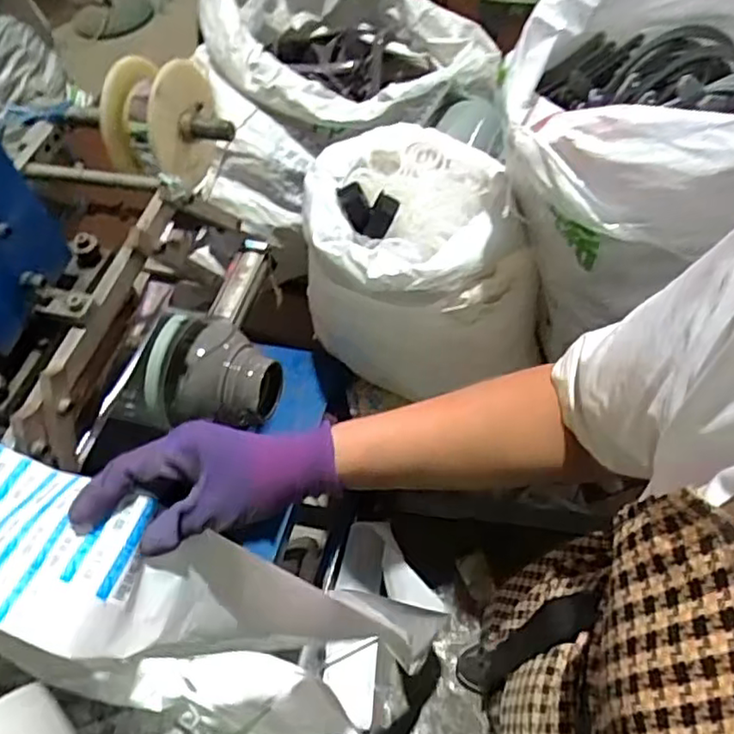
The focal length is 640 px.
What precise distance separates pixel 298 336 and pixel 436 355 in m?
0.940

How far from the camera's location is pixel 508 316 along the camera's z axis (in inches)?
37.35

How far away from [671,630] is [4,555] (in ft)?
1.341

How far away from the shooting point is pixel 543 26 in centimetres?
67.9

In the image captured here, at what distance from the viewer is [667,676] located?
0.821 ft

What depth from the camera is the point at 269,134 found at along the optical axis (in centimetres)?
133.3

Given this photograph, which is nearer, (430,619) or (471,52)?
(430,619)

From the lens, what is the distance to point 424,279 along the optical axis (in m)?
0.818

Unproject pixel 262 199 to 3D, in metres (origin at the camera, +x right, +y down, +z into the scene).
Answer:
(-0.218, -0.350, 1.338)

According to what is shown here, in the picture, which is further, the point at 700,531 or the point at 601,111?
the point at 601,111

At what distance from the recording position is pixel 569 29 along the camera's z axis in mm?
694

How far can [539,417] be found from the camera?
0.454m

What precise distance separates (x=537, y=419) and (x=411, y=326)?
442 millimetres

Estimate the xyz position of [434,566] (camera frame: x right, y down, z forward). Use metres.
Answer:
(0.146, 0.432, 1.373)

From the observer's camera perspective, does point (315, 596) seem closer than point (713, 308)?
No

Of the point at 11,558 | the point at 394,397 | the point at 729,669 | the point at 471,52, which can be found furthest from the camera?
the point at 471,52

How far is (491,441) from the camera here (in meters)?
0.458

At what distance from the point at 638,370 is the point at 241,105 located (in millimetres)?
1206

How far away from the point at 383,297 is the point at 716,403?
2.002 feet

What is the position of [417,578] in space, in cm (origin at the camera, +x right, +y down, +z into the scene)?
(10.3, 43.4, 130.2)

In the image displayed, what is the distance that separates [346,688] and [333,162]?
3.307 ft

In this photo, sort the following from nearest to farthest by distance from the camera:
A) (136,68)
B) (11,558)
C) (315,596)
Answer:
(11,558), (315,596), (136,68)

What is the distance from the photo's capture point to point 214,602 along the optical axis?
480mm
